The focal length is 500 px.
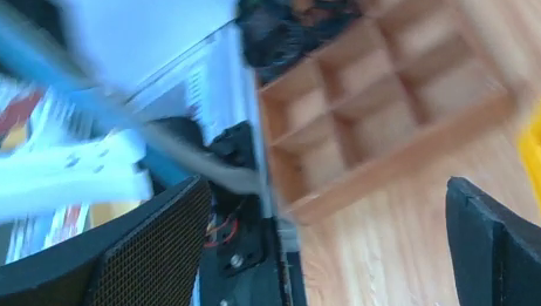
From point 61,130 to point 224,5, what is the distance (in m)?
0.347

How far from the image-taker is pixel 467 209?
116 millimetres

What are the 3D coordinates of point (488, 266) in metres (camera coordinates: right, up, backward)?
(0.045, -0.023, -0.099)

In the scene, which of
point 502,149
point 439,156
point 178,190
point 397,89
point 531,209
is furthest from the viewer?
point 397,89

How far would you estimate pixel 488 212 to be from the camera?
0.343 ft

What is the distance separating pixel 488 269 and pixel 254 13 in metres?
0.603

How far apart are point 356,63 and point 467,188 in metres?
0.493

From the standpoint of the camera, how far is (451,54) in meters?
0.496

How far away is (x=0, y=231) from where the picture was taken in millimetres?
1039

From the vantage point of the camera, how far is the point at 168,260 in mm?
120

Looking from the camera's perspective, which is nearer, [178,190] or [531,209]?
[178,190]

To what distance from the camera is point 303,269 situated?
0.553 meters

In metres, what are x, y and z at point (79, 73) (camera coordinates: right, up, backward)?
(-0.095, 0.041, -0.270)

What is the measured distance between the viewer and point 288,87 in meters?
0.626

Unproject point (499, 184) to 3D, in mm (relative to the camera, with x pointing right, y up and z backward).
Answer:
(210, -30, -438)

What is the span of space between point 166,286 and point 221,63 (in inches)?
27.19

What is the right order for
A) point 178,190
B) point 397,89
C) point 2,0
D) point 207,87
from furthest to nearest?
1. point 207,87
2. point 397,89
3. point 2,0
4. point 178,190

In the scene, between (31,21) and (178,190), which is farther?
(31,21)

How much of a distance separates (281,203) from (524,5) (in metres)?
0.330

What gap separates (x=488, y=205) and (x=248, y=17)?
596 mm

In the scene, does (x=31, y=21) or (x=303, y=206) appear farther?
(x=303, y=206)

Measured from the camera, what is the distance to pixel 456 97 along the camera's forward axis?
495 millimetres

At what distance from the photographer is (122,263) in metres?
0.097
